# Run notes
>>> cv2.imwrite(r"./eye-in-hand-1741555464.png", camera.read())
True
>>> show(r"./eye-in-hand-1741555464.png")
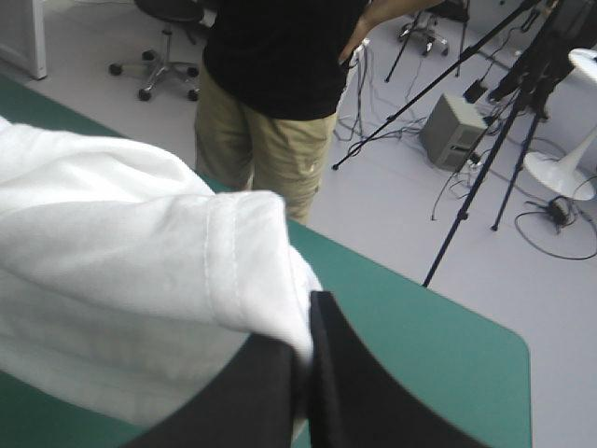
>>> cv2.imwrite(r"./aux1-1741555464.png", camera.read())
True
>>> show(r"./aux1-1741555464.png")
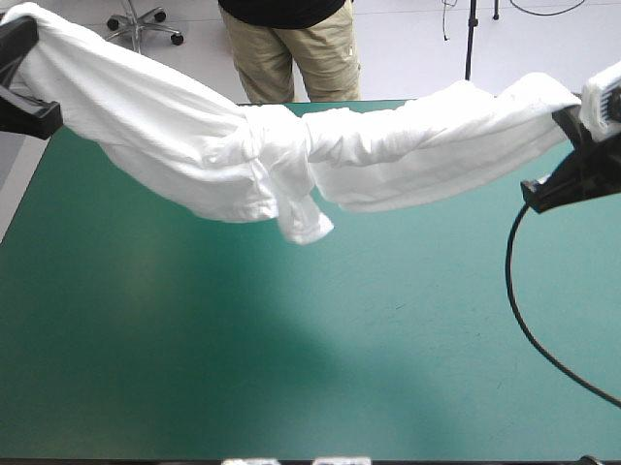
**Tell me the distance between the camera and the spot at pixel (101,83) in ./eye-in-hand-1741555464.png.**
It's 2.33 m away.

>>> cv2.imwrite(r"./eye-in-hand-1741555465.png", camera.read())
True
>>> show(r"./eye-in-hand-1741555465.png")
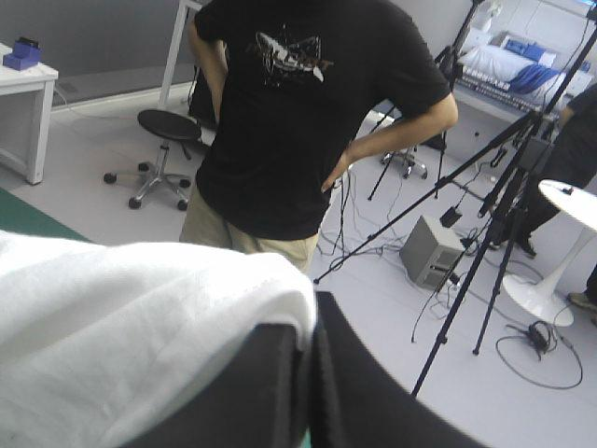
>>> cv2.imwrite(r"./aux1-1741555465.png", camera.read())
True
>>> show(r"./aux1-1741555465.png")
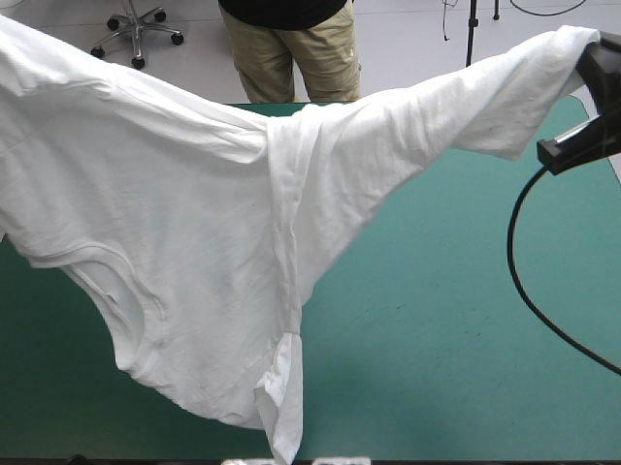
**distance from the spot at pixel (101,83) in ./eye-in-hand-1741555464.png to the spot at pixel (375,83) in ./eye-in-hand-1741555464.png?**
About 1.80 m.

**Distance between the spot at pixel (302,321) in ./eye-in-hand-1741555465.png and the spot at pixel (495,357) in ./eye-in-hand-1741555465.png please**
Somewhere around 2.56 m.

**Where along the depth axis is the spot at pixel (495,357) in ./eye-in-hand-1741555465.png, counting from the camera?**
Somewhere near 2.34 m.

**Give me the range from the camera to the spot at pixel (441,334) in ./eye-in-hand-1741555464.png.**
It's about 0.74 m away.

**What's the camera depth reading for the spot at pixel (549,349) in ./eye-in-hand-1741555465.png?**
Around 2.57 m.

